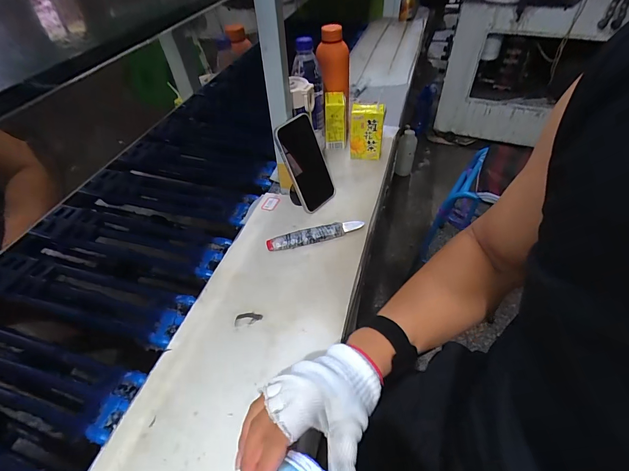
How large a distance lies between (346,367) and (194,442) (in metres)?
0.194

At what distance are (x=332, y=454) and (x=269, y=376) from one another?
5.56 inches

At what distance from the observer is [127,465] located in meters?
0.363

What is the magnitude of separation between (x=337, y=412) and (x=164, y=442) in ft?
0.688

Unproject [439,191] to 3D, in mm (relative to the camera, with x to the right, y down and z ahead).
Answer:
(650, -230, 1755)

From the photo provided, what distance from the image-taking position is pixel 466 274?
0.395 meters

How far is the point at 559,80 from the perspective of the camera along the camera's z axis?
1.633m

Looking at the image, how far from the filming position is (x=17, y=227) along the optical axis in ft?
2.312

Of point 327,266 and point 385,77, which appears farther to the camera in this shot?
point 385,77

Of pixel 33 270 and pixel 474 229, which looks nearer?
pixel 474 229

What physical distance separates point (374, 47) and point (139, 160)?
3.038ft

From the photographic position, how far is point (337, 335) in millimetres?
457

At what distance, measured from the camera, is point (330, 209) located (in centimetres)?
62.6

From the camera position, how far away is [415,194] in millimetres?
1686

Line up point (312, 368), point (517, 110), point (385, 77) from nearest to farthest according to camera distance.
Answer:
point (312, 368)
point (385, 77)
point (517, 110)

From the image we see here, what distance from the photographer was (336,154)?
2.468 feet

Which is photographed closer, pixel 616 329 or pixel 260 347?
pixel 616 329

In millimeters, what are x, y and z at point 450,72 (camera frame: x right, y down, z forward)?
(742, -890, 1845)

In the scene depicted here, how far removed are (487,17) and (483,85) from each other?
13.11 inches

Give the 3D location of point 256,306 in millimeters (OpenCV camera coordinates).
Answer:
(-84, 103, 491)

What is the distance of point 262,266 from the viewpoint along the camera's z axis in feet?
1.777

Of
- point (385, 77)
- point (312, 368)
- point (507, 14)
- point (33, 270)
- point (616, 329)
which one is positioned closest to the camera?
point (616, 329)

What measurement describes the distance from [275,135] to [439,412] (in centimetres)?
47.7
